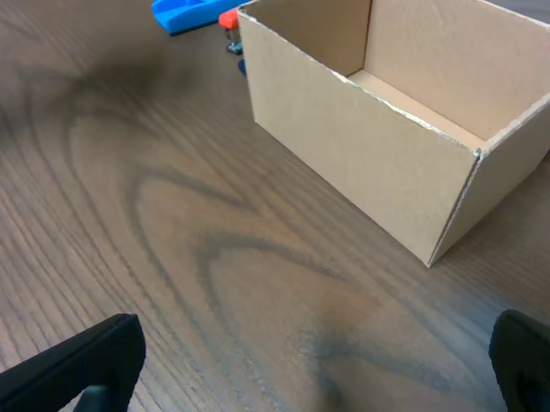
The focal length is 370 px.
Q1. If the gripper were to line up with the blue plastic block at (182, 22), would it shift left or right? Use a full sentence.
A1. The side of the gripper that the blue plastic block at (182, 22) is on is the left.

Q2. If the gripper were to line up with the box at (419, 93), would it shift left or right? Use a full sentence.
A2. The side of the gripper that the box at (419, 93) is on is the right.

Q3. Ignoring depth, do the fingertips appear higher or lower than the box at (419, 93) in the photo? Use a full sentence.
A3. The fingertips are lower in the photo.

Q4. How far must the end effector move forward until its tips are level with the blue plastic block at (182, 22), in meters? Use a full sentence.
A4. Counting only the direction the gripper points, the blue plastic block at (182, 22) is ahead of the jaw tips by 0.391 meters.

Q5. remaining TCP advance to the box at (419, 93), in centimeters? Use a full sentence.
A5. Ignoring sideways offset, the box at (419, 93) is ahead of the fingertips along the gripper's pointing direction by 25.7 centimeters.

